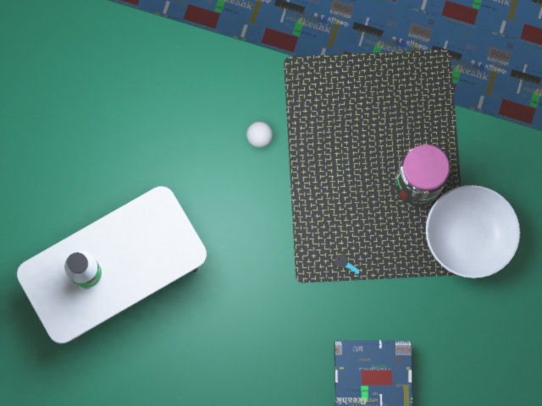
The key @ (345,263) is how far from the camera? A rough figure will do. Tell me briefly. 2.2 meters.
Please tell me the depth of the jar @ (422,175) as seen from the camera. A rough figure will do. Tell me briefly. Maybe 2.1 meters.
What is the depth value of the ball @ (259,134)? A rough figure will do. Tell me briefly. About 2.2 meters from the camera.
